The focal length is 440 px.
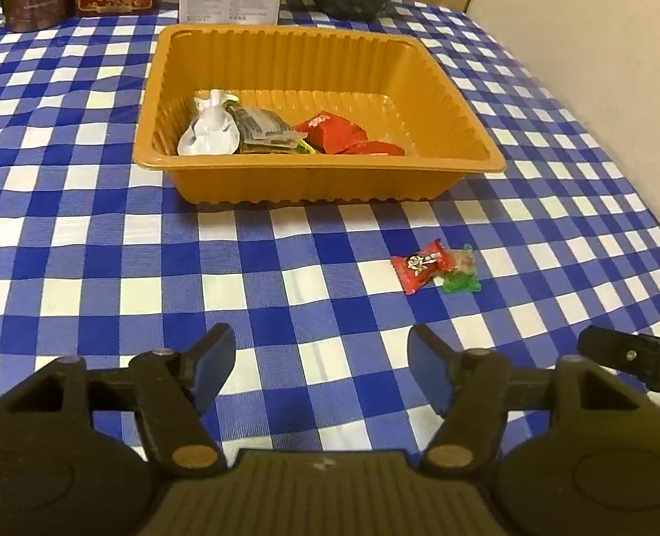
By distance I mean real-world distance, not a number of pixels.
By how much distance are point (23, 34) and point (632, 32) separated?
2.669 ft

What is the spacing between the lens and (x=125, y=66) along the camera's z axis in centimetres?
40.0

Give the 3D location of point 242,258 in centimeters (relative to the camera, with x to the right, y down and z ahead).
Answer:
(-6.0, -0.6, 29.8)

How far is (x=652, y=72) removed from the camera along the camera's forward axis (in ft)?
1.328

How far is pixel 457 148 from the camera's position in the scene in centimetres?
35.6

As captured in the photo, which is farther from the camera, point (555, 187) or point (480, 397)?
point (555, 187)

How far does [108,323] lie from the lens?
244 millimetres

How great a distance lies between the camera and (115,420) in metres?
0.206

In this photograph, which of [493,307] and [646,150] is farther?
[646,150]

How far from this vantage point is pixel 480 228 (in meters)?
0.362

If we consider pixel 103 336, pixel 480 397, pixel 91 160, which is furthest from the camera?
pixel 91 160

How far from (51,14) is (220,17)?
0.772ft

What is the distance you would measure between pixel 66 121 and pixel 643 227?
0.639 metres

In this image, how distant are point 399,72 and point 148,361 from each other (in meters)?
0.424

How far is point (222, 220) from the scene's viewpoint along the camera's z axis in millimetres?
313

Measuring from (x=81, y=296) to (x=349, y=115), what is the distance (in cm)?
30.5

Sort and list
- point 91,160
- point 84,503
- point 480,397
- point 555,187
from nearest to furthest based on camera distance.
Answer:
point 84,503, point 480,397, point 91,160, point 555,187

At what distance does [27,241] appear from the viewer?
25.8 centimetres

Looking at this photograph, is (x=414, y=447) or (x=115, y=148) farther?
(x=115, y=148)

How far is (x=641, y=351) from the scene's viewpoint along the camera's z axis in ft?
0.564

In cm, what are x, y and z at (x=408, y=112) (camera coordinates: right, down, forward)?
(8.1, -15.7, 42.1)

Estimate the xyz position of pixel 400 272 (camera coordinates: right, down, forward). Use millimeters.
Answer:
(51, 3, 313)

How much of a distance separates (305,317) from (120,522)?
9.24 inches
